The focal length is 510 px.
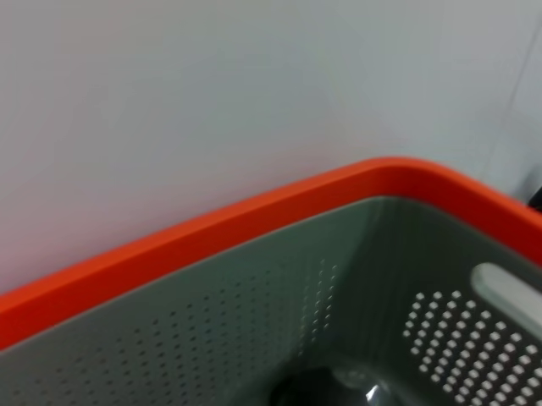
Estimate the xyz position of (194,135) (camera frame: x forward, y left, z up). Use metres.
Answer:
(0.255, 0.035, 0.035)

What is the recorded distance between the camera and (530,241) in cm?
26.4

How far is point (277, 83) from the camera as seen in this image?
0.869 feet

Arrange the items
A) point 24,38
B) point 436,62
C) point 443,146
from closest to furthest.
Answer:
point 24,38
point 436,62
point 443,146

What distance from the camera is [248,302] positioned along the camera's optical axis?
30.3 centimetres

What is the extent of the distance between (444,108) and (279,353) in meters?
0.204

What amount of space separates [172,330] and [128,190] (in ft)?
0.265

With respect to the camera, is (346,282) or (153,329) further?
(346,282)

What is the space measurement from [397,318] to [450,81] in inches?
6.45

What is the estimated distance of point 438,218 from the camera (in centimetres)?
30.1

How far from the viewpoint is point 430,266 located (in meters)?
0.321

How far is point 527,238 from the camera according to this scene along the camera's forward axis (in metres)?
0.265

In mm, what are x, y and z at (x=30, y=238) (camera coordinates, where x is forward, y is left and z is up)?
(239, 107, -15)

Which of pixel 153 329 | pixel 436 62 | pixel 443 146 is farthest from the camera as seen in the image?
pixel 443 146

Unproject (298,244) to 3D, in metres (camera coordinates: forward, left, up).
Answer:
(0.299, -0.019, -0.023)

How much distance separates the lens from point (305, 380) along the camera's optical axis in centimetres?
33.8

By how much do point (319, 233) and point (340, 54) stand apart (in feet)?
0.333

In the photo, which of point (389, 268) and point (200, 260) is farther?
point (389, 268)

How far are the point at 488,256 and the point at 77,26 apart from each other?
0.235 metres

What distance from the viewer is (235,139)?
271mm

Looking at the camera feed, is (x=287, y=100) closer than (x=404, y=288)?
Yes

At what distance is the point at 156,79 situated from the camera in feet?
0.744

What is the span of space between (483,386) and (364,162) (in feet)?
0.531
